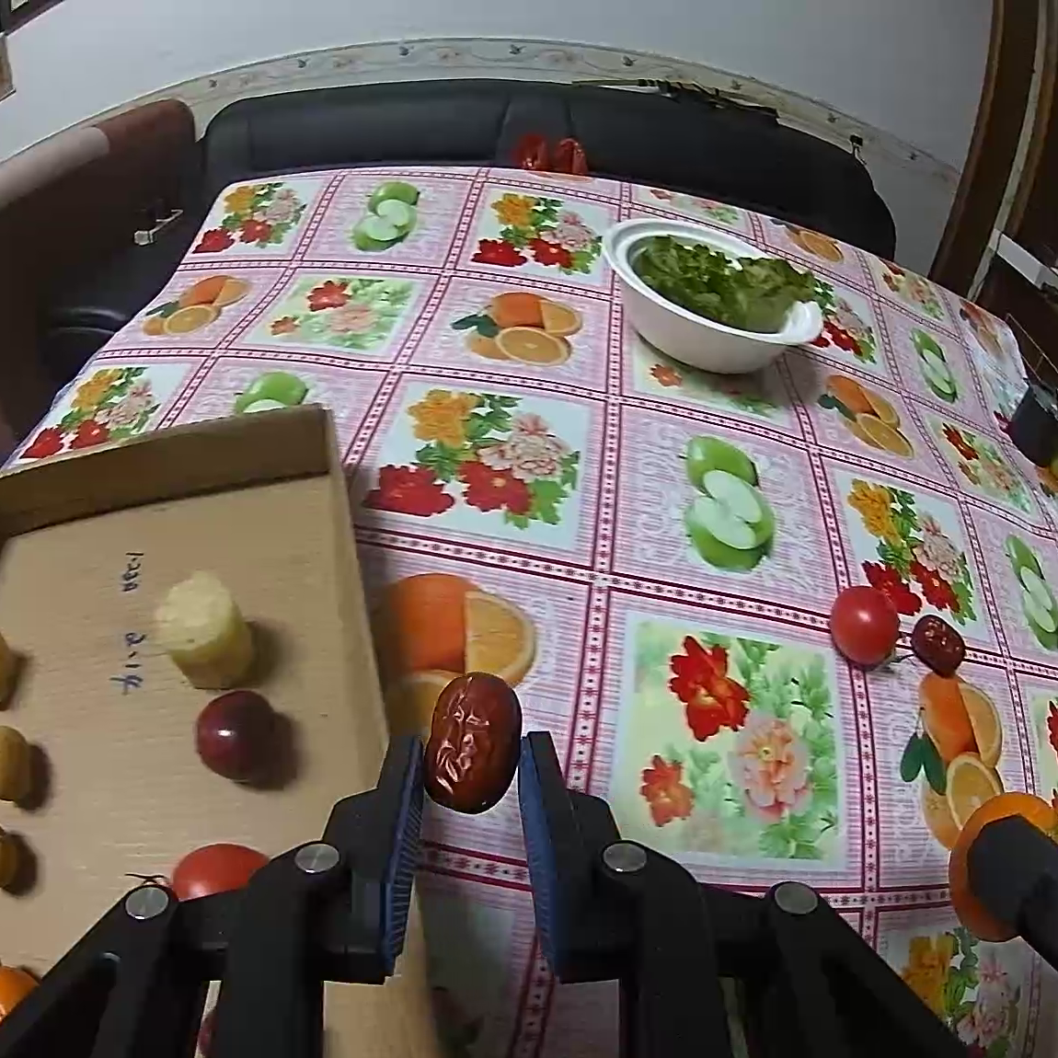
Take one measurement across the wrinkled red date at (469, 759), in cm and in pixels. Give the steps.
Physical size ≈ 3.1 cm
Edge pixels: (459, 812), (488, 674)
Size in the image = √((488 − 459)² + (812 − 674)²) = 141 px
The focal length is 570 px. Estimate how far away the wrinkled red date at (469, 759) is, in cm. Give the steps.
Depth = focal length × physical size / size in the image = 570 × 3.1 / 141 = 12.5 cm
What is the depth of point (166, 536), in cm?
23.2
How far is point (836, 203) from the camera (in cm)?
92.9
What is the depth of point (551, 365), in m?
0.308
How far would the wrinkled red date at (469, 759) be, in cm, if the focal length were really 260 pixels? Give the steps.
Depth = focal length × physical size / size in the image = 260 × 3.1 / 141 = 5.7 cm
